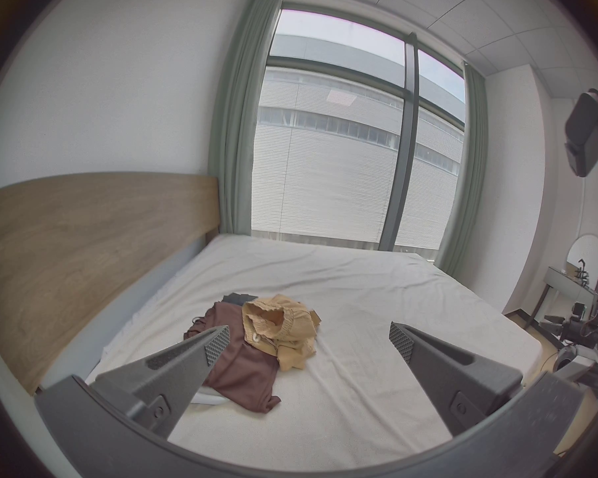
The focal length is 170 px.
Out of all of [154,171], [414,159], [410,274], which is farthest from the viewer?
[414,159]

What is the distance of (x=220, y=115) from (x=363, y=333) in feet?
5.460

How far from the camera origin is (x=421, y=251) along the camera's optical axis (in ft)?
5.484

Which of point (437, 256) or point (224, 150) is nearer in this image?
point (224, 150)

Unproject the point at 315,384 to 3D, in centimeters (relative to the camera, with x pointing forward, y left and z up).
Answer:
(37.1, -4.0, -39.0)

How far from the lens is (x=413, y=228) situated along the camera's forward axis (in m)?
1.589

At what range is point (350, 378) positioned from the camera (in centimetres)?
39.2

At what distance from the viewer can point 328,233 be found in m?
1.643

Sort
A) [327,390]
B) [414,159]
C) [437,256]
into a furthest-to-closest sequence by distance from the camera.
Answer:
1. [437,256]
2. [414,159]
3. [327,390]

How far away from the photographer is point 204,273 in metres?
0.784

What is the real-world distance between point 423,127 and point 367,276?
64.86 inches

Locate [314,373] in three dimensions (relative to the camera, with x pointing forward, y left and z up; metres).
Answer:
(0.406, -0.041, -0.380)

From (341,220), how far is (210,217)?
3.775 feet

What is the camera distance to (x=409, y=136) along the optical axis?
4.289 feet

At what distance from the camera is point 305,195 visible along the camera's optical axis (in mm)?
1521

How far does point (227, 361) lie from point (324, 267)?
81.3 centimetres

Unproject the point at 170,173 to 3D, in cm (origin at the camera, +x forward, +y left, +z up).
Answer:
(67.3, 61.0, 30.9)

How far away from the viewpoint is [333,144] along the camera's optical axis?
55.34 inches

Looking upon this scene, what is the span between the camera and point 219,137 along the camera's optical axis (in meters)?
1.158

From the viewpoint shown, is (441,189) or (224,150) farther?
(441,189)

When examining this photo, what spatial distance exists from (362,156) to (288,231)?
0.989 meters

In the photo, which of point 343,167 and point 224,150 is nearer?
point 224,150

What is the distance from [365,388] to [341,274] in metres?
0.682
